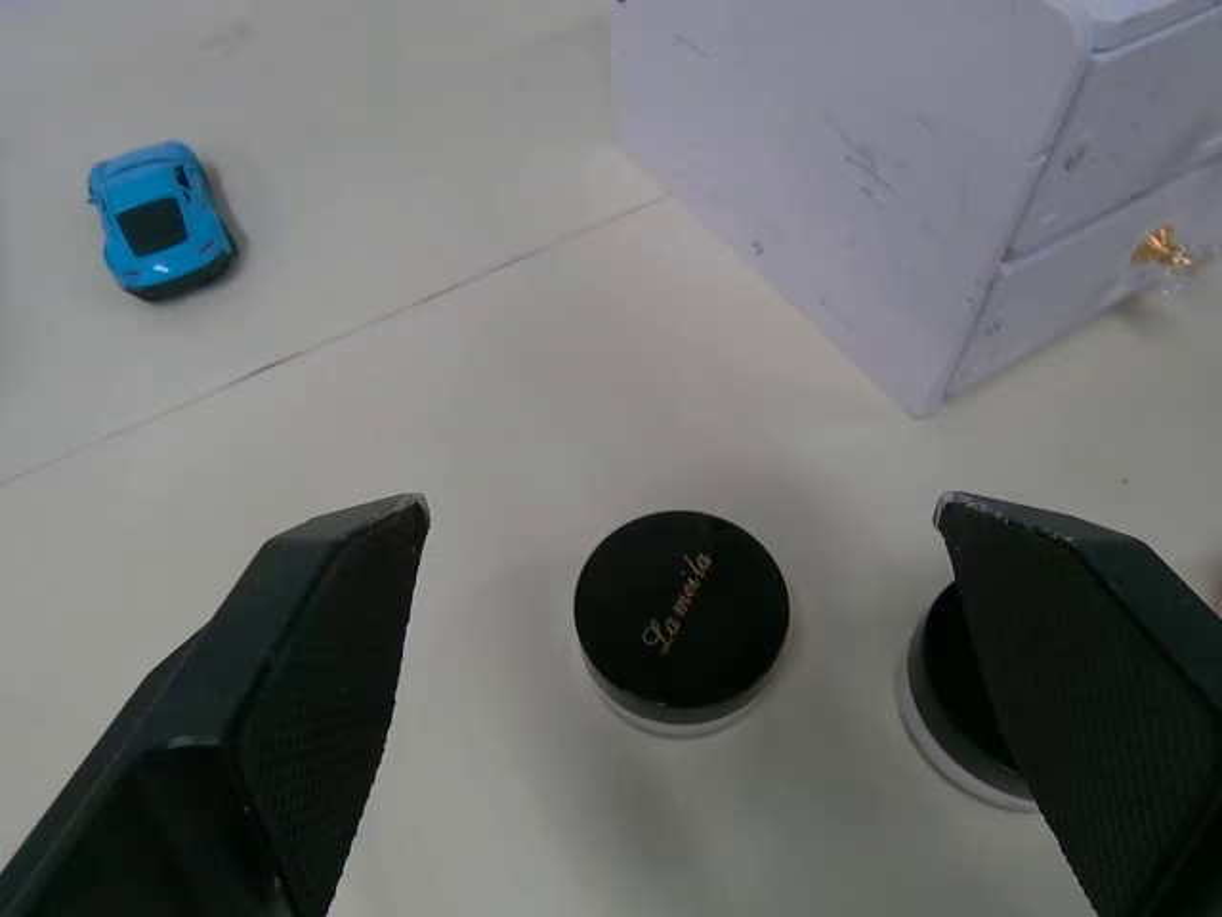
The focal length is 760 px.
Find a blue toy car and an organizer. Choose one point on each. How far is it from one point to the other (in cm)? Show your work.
Blue toy car: pixel (159, 213), depth ≈ 28.9 cm
Organizer: pixel (900, 170), depth ≈ 19.9 cm
Difference in the image plane ≈ 25.3 cm
Depth difference = 28.9 − 19.9 = 9.0 cm
Distance = √(difference in the image plane² + depth difference²) = √(25.3² + 9.0²) = 26.9 cm
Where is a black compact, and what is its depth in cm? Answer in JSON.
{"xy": [684, 610], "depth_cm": 17.7}
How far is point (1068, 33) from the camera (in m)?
0.149
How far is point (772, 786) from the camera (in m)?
0.171
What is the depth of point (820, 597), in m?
0.199
